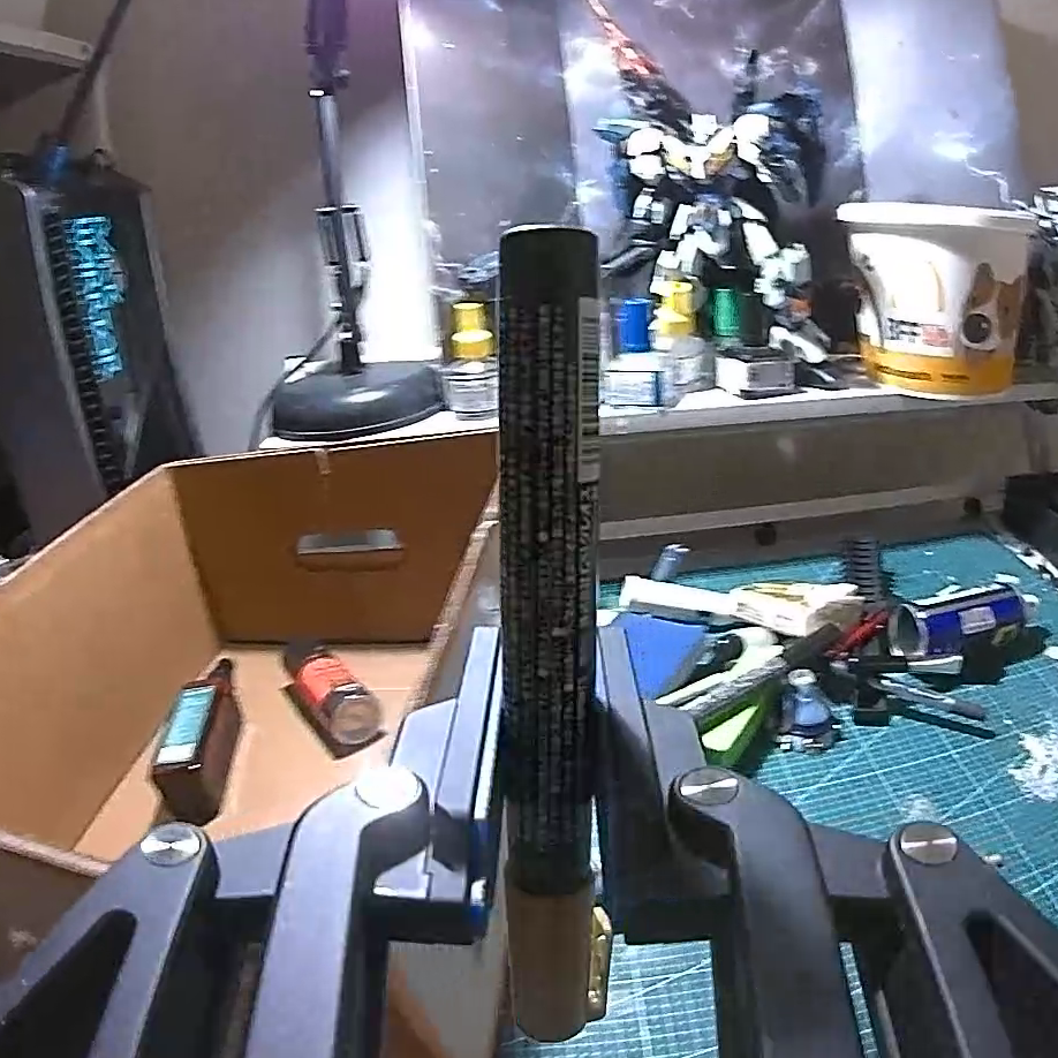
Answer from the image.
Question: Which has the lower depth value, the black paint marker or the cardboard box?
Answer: the black paint marker

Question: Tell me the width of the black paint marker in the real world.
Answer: 1.3 centimetres

